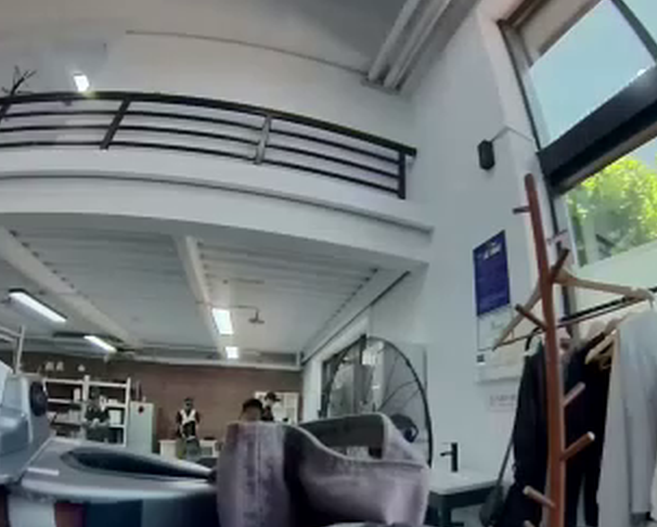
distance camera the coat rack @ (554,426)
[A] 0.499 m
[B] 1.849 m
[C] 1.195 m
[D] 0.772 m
A
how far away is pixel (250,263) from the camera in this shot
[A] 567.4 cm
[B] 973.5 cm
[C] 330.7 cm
C
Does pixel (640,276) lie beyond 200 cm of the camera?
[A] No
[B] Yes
A
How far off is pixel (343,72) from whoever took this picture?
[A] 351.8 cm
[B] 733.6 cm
A
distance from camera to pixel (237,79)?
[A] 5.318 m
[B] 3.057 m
B
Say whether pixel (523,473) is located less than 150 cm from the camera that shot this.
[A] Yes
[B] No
A
